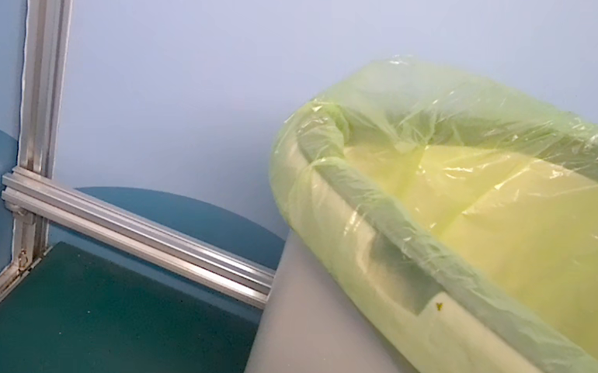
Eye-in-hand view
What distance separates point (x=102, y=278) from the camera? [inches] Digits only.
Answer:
21.7
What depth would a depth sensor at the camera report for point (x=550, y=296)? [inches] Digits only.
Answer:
15.7
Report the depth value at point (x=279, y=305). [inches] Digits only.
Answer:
11.3
